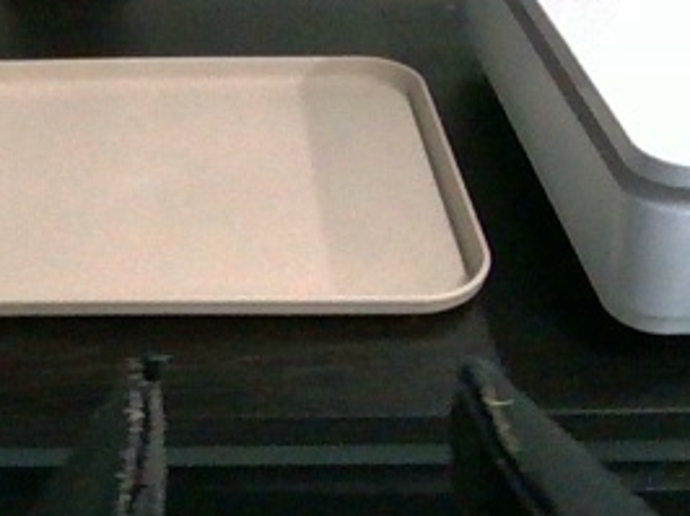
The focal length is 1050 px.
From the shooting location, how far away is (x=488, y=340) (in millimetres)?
427

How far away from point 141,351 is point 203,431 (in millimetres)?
48

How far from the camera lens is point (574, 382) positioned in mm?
411

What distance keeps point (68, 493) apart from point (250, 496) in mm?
319

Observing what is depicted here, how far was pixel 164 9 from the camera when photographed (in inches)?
26.60

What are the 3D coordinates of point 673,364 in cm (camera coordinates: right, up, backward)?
(12.3, -3.9, -42.2)

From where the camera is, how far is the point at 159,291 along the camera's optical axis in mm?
440

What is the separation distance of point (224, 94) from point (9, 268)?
181 mm

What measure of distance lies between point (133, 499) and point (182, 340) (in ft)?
1.126

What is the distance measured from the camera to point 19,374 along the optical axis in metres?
0.400

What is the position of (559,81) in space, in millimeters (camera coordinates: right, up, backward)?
(90, 76, -455)

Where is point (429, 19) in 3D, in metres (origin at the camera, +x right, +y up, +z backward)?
(0.054, 0.156, -0.675)

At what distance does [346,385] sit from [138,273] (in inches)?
4.23

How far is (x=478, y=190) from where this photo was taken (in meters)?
0.514

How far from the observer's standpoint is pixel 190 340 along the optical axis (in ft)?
1.380

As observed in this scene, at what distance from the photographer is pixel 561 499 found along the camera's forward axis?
8.1 centimetres

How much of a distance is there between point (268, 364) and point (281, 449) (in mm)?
37

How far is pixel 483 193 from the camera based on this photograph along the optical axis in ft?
1.679

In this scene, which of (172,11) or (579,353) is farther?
(172,11)
